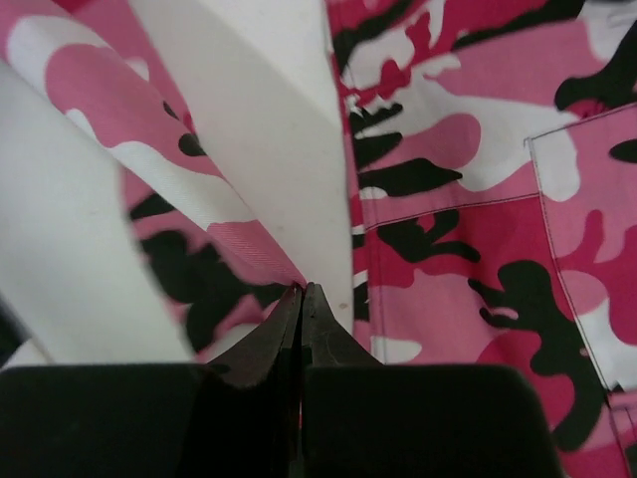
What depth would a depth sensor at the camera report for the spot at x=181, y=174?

17.3 centimeters

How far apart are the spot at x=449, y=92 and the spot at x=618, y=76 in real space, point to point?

9.3 centimeters

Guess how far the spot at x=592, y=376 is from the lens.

22.2 centimeters

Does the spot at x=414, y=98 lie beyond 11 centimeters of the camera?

Yes

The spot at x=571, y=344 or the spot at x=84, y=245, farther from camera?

The spot at x=84, y=245

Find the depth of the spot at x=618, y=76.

22.2 centimeters

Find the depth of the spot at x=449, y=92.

24.0 centimeters

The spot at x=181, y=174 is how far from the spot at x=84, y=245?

20.0 centimeters

